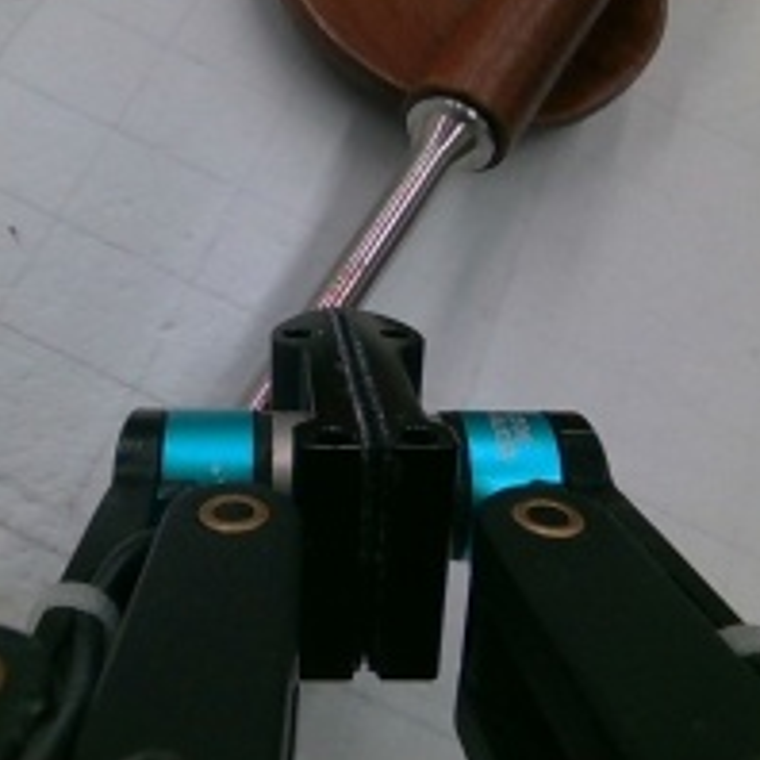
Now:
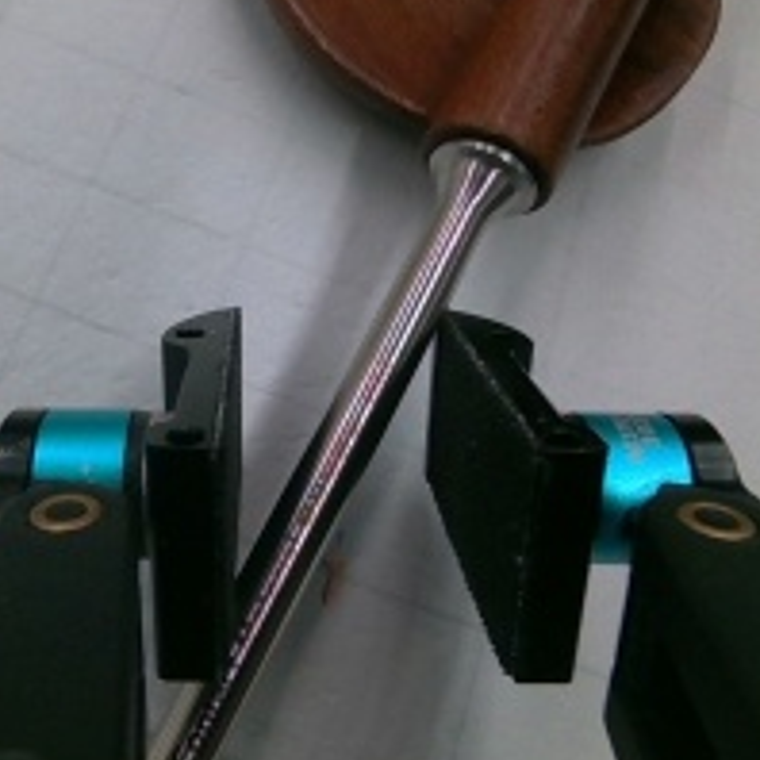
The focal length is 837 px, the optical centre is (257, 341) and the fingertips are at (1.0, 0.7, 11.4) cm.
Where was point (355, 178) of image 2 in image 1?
[344, 146]
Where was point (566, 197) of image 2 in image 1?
[524, 172]
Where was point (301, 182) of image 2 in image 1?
[296, 143]
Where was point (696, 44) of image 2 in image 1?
[642, 54]
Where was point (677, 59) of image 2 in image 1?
[625, 65]
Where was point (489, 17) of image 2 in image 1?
[465, 15]
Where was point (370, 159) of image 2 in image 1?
[359, 132]
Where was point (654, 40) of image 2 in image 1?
[607, 49]
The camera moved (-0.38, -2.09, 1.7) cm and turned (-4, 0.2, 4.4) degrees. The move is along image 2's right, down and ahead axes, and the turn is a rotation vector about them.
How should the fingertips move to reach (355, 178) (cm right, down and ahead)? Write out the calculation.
In image 1: (344, 146)
Lens distortion: small
With the camera's turn undone = (344, 146) rotated by (4, -0.2, -4.4) degrees = (325, 77)
Parallax in y = 77 - 178 = -101 px
Pixels from centre = 77 - 341 = -264 px
Depth = (focal length * move down - pixels from centre * move ahead) / parallax = (837 * (-2.09) - (-264) * 1.7) / (-101) = (-1749.33 - (-448.8)) / (-101) = -1300.53 / (-101) = 12.9 cm
Right of the camera = (x - centre x) * depth / focal length = (355 - 257) * 12.9 / 837 = 1.5 cm
Down from the camera = (y - centre y) * depth / focal length = (178 - 341) * 12.9 / 837 = -2.5 cm
From the fingertips = (right, down, depth) - fingertips = (1.5, -2.5, 12.9) - (1.0, 0.7, 11.4) = (0.5, -3.2, 1.5) cm
Between the fingers? no
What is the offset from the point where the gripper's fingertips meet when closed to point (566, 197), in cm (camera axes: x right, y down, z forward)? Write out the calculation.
In image 1: (524, 172)
Lens distortion: small
With the camera's turn undone = (524, 172) rotated by (4, -0.2, -4.4) degrees = (509, 90)
Parallax in y = 90 - 197 = -107 px
Pixels from centre = 90 - 341 = -251 px
Depth = (focal length * move down - pixels from centre * move ahead) / parallax = (837 * (-2.09) - (-251) * 1.7) / (-107) = (-1749.33 - (-426.7)) / (-107) = -1322.63 / (-107) = 12.4 cm
Right of the camera = (x - centre x) * depth / focal length = (566 - 257) * 12.4 / 837 = 4.6 cm
Down from the camera = (y - centre y) * depth / focal length = (197 - 341) * 12.4 / 837 = -2.1 cm
From the fingertips = (right, down, depth) - fingertips = (4.6, -2.1, 12.4) - (1.0, 0.7, 11.4) = (3.6, -2.8, 1.0) cm
Between the fingers? no
